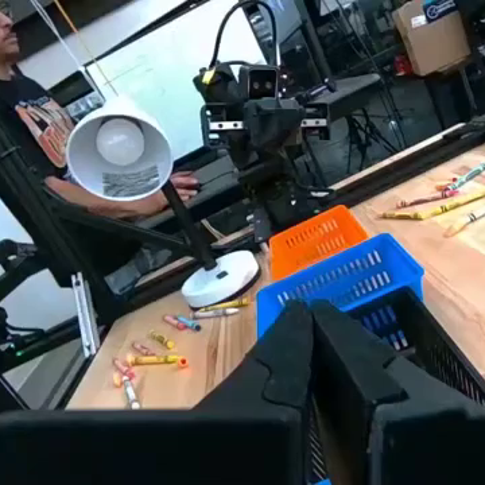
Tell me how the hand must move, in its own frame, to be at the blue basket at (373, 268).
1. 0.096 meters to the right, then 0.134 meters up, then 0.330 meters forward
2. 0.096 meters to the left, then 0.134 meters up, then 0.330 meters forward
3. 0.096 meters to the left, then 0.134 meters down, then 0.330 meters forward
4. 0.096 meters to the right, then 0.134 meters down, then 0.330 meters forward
4
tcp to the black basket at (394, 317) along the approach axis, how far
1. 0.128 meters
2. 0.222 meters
2
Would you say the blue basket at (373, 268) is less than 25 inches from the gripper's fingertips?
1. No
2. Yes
2
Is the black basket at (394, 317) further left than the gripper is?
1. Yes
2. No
2
